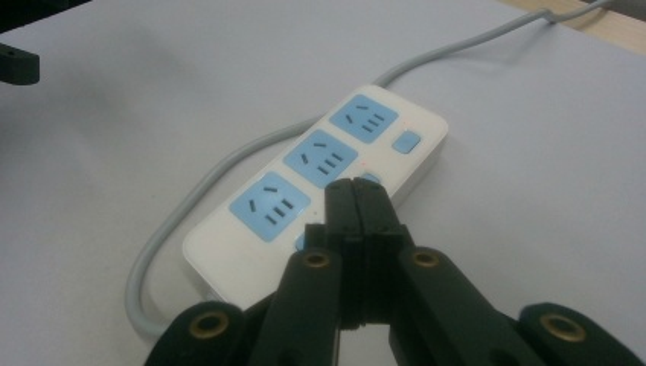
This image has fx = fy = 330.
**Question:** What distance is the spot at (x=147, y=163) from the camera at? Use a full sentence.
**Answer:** In this image, the depth of the spot at (x=147, y=163) is roughly 24.3 cm.

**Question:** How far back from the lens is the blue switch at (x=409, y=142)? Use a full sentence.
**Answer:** The camera sees the blue switch at (x=409, y=142) at a depth of 20.2 cm.

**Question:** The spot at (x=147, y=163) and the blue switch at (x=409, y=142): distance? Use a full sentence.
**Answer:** The blue switch at (x=409, y=142) lies at a distance from the spot at (x=147, y=163) of about 18.7 cm.

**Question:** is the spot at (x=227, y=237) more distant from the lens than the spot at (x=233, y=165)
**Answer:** No.

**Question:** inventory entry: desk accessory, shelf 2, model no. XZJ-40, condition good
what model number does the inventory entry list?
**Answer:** the entry lists the model number as XZJ-40.

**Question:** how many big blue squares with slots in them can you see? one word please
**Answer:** three

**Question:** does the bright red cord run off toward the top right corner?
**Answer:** the cord does run toward the top right, but it's grey, not red.

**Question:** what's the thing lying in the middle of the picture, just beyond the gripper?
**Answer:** a power strip

